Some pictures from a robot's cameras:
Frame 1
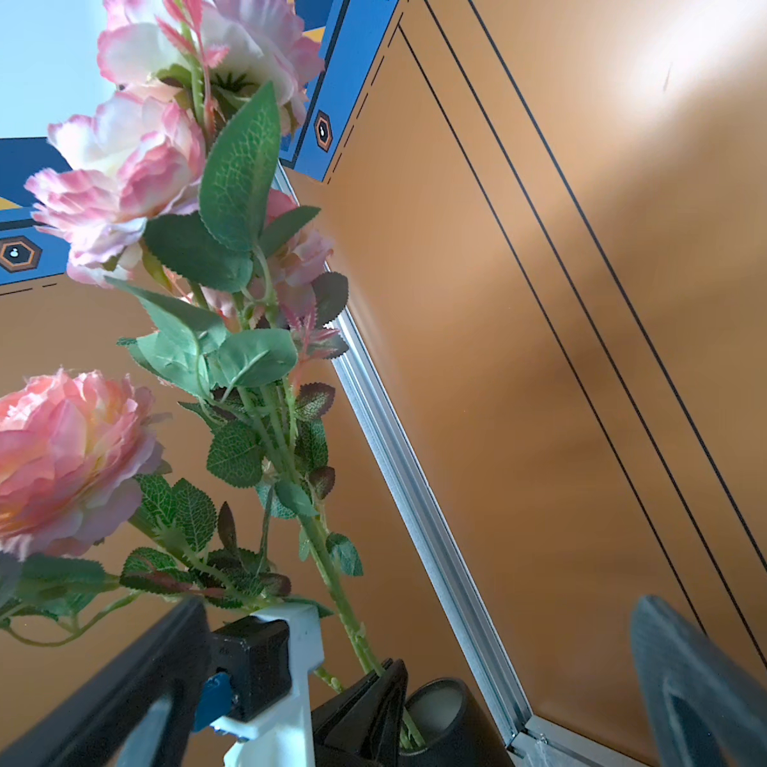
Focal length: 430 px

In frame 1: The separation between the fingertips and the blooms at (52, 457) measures 14.6 cm.
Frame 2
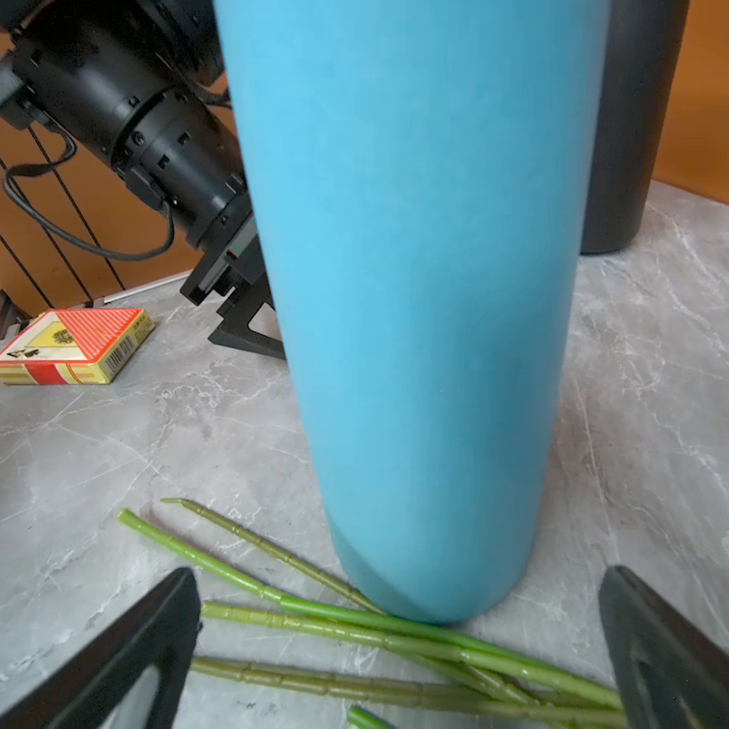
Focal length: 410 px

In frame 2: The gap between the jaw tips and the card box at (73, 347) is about 33.8 cm.
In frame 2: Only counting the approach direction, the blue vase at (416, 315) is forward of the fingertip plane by 1.8 cm.
